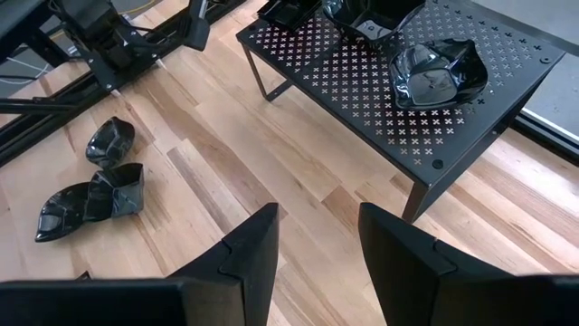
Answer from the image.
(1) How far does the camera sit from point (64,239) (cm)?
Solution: Looking through the camera, point (64,239) is about 46 cm away.
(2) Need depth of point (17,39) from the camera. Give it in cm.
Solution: From the viewpoint of this photo, point (17,39) is 71 cm away.
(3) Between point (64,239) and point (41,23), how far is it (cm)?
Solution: The direct distance between point (41,23) and point (64,239) works out to 63 cm.
